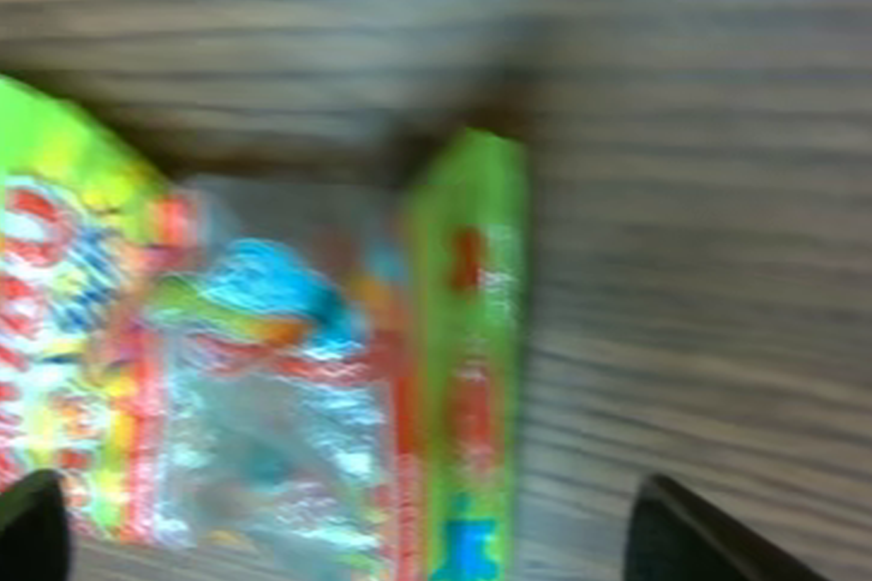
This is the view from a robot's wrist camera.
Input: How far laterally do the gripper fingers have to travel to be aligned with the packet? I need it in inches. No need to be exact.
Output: About 1 inch to the left.
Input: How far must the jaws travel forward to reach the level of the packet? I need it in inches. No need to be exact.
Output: 3 inches forward.
